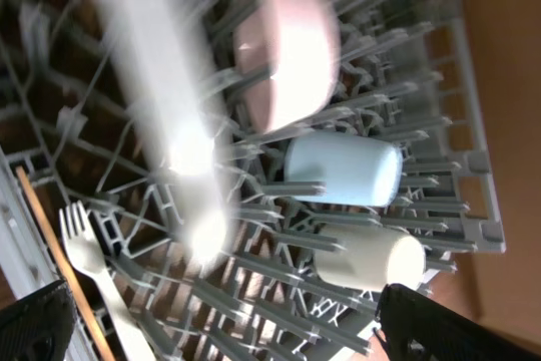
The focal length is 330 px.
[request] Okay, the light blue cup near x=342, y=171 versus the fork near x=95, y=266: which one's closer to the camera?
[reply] fork
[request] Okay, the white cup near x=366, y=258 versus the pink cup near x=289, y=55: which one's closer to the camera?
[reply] pink cup
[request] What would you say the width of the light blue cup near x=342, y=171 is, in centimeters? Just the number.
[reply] 6
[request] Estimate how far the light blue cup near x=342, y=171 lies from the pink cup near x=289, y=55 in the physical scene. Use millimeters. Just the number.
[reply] 120
